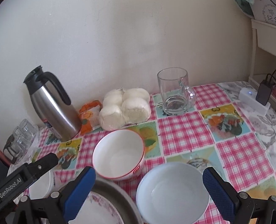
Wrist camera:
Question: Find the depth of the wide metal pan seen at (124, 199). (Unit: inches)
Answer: The wide metal pan seen at (124, 199) sits about 6.7 inches away.

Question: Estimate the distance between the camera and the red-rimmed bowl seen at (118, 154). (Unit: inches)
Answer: 11.7 inches, roughly.

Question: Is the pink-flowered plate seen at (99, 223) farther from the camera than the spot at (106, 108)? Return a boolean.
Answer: false

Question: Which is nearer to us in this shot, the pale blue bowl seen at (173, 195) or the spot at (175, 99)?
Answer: It looks like the pale blue bowl seen at (173, 195) is nearer.

